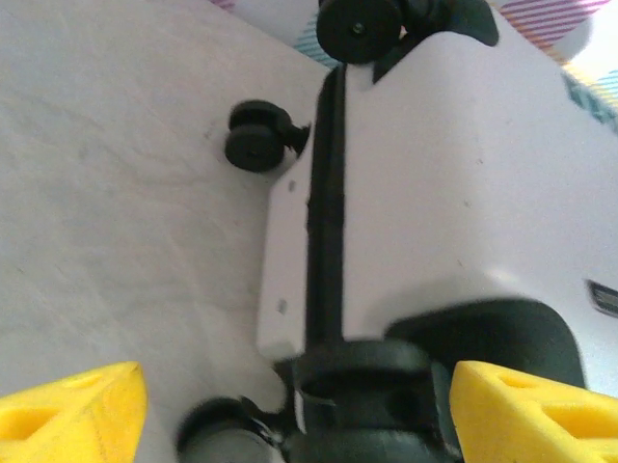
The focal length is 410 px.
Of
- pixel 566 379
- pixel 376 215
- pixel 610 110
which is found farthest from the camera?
pixel 610 110

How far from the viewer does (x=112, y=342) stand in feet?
0.94

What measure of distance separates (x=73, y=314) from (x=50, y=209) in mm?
82

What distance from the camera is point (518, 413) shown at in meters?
0.07

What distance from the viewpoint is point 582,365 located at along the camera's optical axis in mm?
170

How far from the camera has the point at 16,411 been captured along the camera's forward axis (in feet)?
0.22

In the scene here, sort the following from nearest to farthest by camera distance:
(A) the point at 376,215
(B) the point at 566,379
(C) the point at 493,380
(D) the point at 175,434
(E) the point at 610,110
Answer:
(C) the point at 493,380, (B) the point at 566,379, (A) the point at 376,215, (D) the point at 175,434, (E) the point at 610,110

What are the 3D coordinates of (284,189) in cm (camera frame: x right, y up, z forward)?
(-2.2, 3.8, 36.5)

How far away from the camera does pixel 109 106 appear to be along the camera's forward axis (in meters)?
0.35

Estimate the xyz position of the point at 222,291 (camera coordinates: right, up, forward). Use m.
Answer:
(-0.073, -0.050, 0.342)

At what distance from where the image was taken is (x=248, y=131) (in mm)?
360

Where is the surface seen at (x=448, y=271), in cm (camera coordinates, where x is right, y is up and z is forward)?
(6.0, -1.7, 17.7)

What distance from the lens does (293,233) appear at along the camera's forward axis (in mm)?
313

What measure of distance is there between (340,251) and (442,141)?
8.3cm

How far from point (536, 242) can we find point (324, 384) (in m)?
0.12

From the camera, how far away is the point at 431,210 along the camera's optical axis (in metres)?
0.20

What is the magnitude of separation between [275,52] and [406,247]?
38.2cm

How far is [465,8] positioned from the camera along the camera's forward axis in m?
0.26

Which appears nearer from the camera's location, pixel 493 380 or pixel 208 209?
pixel 493 380

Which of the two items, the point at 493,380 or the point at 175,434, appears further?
the point at 175,434

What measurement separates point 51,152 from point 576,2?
54.6cm

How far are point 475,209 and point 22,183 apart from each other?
12.19 inches

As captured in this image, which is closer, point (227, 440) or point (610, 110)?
point (227, 440)
